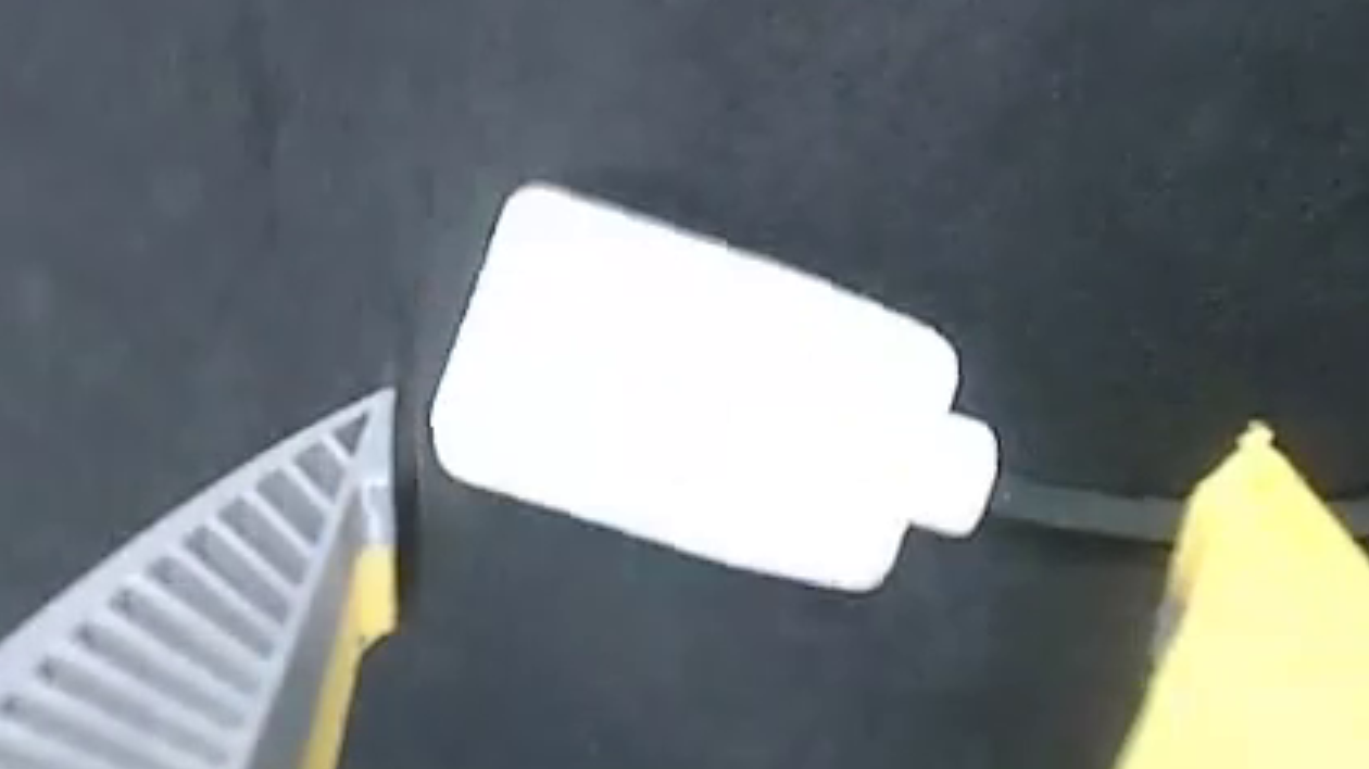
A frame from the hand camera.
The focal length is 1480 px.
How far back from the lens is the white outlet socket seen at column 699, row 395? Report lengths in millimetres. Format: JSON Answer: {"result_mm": 164}
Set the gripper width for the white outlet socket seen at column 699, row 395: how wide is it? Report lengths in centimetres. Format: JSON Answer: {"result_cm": 3.4}
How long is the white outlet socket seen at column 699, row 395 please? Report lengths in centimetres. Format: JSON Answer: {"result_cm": 6.1}
